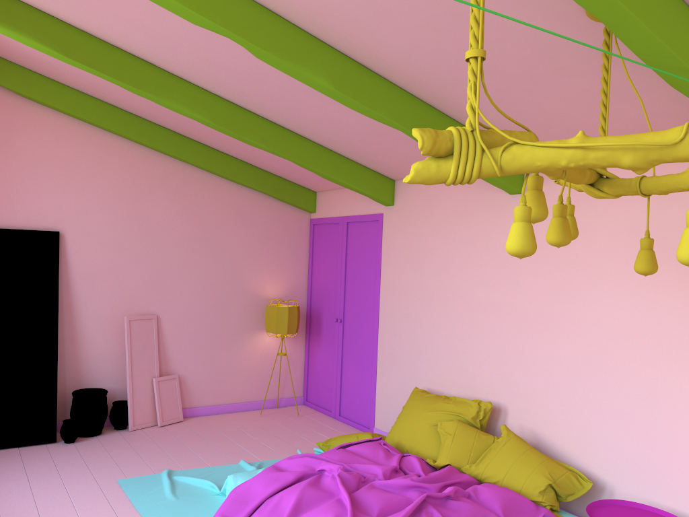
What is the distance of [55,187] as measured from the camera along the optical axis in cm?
651

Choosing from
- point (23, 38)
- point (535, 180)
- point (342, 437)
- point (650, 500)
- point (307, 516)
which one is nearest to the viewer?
point (535, 180)

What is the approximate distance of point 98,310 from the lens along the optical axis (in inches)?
267

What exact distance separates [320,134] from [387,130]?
83 centimetres

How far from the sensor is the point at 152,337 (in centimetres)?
704

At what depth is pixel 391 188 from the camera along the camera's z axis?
6667 mm

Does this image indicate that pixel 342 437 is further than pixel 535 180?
Yes

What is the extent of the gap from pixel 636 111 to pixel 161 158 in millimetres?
5231

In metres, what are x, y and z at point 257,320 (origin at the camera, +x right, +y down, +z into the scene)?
(-1.15, 0.73, 7.86)

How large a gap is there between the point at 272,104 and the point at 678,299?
3.63 metres

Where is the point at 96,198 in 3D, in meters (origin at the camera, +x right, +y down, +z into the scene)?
(-2.80, -0.75, 6.74)

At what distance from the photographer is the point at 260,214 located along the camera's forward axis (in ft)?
25.7

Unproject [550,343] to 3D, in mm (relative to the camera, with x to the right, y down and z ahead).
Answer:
(1689, 641, 4888)

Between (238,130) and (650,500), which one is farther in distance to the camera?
(238,130)

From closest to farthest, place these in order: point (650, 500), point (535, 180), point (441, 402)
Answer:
point (535, 180)
point (650, 500)
point (441, 402)

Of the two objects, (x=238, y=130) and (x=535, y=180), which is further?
(x=238, y=130)

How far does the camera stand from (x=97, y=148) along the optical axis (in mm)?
6731

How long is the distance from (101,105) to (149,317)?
2454 millimetres

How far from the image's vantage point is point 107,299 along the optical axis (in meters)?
6.83

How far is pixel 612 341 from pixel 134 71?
4.45m

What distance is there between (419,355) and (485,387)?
949 millimetres

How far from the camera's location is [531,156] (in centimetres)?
191

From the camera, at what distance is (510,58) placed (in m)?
3.64
